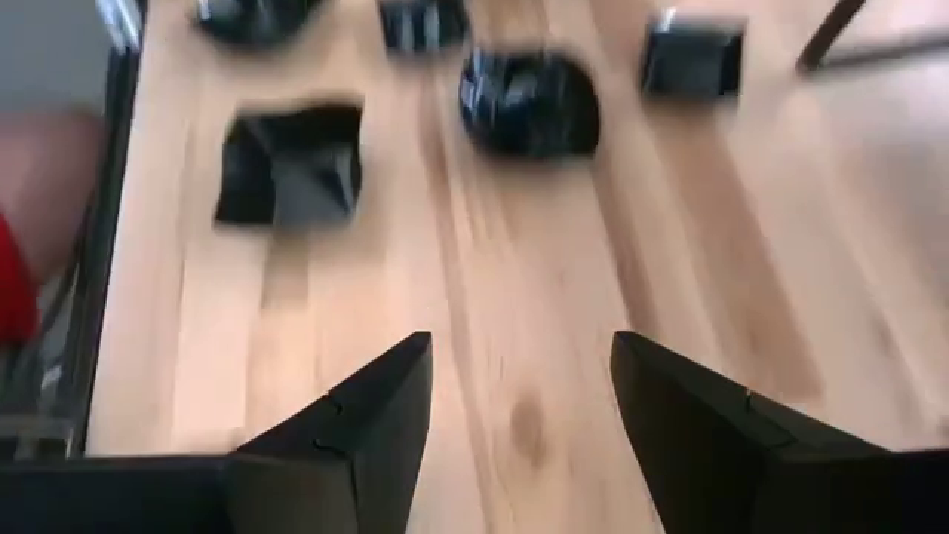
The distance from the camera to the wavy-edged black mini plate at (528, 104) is 29 centimetres.
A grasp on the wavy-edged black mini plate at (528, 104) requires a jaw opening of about 9 centimetres.
